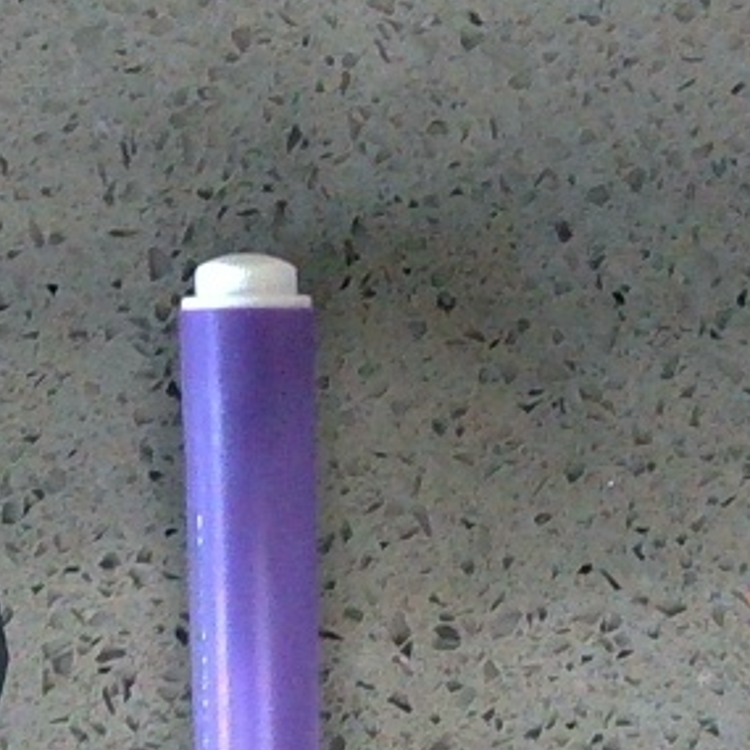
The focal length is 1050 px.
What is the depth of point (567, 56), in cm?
13.4
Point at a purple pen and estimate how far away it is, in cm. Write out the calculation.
Position in the image: (251, 340)
Edge pixels: (194, 640), (318, 638)
Apparent size = √((318 − 194)² + (640 − 638)²) = 124 px
Physical size ≈ 1.5 cm
Depth = focal length × physical size / apparent size = 1050 × 1.5 / 124 = 12.7 cm
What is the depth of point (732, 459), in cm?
13.8
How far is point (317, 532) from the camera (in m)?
0.130
